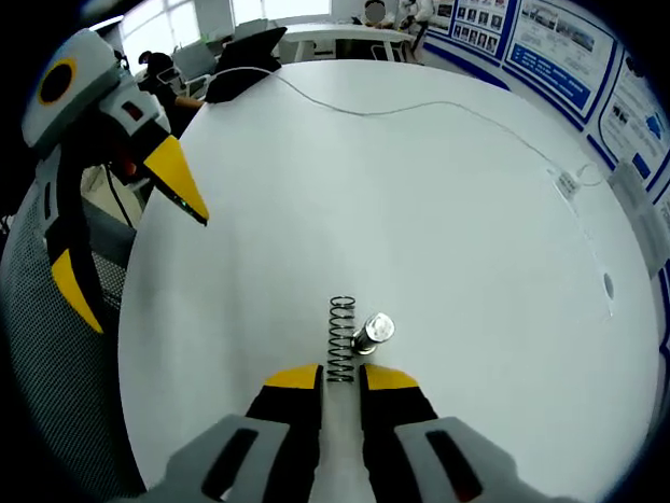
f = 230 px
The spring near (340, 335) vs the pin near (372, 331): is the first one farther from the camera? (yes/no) Yes
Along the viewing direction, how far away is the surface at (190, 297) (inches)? About 5.8 inches.
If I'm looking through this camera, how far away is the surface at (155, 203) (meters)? It's roughly 0.199 meters from the lens.
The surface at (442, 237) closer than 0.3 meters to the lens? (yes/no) Yes
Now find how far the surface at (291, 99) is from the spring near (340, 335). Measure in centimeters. Close to 34.4 centimeters.
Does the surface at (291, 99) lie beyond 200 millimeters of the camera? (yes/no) Yes
